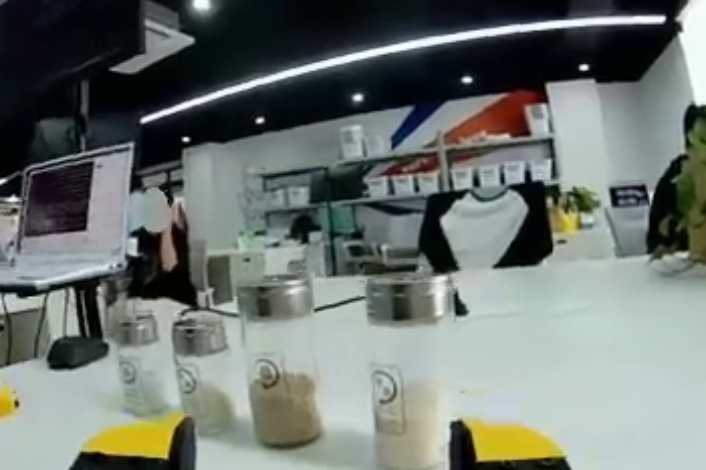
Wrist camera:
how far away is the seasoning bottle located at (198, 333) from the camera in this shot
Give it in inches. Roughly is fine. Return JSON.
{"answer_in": 12}
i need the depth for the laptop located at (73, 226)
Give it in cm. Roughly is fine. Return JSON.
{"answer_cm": 81}
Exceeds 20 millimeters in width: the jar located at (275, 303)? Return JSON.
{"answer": true}
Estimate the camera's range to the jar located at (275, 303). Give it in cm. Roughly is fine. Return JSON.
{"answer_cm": 28}
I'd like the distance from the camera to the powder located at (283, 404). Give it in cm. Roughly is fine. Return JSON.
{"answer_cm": 28}
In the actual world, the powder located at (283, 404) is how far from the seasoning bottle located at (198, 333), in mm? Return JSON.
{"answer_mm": 87}
